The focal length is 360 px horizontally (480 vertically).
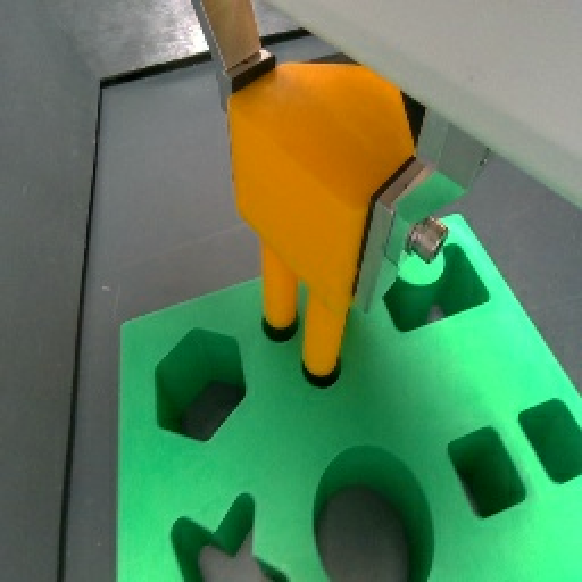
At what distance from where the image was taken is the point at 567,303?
263 millimetres

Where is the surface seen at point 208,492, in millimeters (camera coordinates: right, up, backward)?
(-36, -70, -167)

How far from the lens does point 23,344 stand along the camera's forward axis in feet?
0.769

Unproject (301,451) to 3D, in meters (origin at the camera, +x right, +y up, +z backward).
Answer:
(0.008, -0.058, -0.174)

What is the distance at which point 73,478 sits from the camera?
222 millimetres

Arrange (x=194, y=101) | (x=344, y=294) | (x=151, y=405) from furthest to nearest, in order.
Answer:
(x=194, y=101) > (x=151, y=405) > (x=344, y=294)

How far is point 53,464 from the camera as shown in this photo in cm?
21.6

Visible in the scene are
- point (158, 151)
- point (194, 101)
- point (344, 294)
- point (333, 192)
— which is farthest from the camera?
point (194, 101)

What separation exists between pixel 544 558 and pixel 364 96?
16.0 cm

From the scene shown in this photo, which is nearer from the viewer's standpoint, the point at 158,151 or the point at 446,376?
the point at 446,376

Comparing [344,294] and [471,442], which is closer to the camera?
[344,294]

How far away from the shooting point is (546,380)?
0.600 feet

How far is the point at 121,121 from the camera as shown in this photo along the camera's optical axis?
416mm

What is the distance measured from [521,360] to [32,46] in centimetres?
48.8

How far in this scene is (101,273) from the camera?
0.304 m

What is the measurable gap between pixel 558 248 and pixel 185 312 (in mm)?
295

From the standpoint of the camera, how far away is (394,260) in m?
0.118

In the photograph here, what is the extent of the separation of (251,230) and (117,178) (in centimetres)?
15.8

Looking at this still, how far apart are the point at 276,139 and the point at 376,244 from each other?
43 mm

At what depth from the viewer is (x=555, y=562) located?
0.479 ft

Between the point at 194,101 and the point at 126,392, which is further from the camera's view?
the point at 194,101

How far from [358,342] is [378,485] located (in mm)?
62

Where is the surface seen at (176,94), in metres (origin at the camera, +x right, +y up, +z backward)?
(-0.134, 0.185, -0.438)
